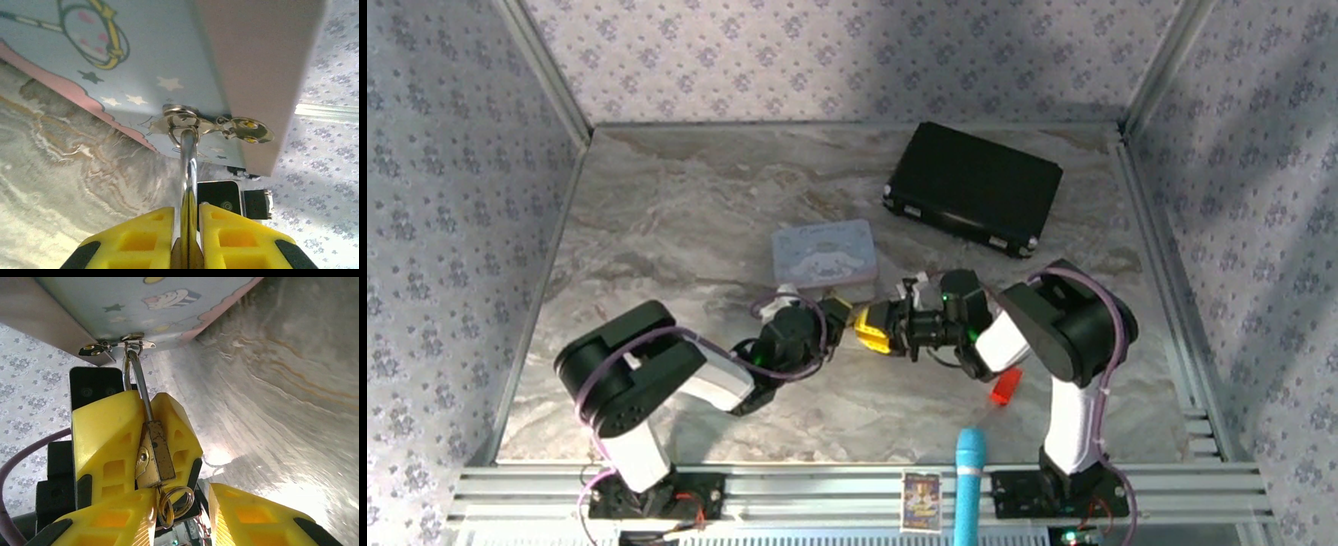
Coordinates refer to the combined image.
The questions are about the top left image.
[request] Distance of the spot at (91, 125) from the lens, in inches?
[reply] 4.4 in
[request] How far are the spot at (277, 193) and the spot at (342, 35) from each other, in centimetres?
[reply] 43.0 cm
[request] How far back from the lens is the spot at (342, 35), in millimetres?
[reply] 470 mm
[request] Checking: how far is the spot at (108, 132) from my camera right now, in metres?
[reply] 0.124 m
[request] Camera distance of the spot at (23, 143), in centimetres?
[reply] 8.0 cm
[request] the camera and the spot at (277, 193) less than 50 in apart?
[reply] Yes
